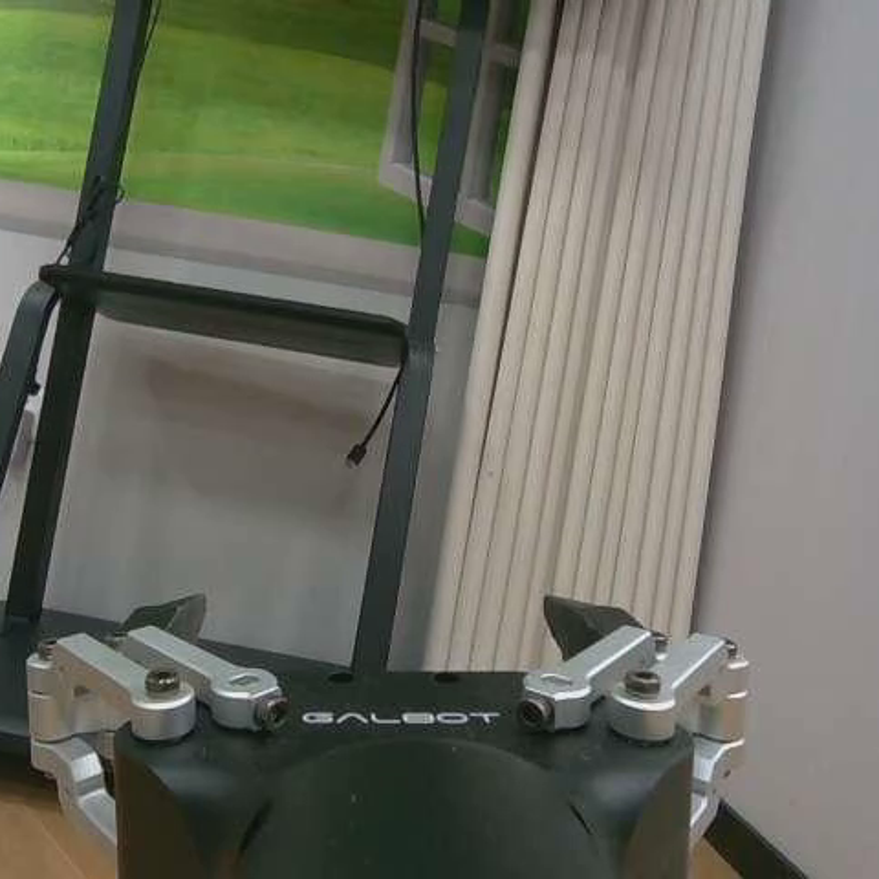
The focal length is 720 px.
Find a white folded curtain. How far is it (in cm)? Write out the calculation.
Position in the image: (590, 312)
Edge pixels: (479, 315), (723, 354)
Size in pixels = sqrt((723 - 479)**2 + (354 - 315)**2) = 247 px
Real size ~ 36.5 cm
Distance from the camera = focal length * real size / size in pixels = 720 * 36.5 / 247 = 106.4 cm
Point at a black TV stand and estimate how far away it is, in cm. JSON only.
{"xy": [55, 442], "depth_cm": 107.3}
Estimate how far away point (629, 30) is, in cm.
106.3
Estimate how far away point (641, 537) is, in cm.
104.1
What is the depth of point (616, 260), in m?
1.052
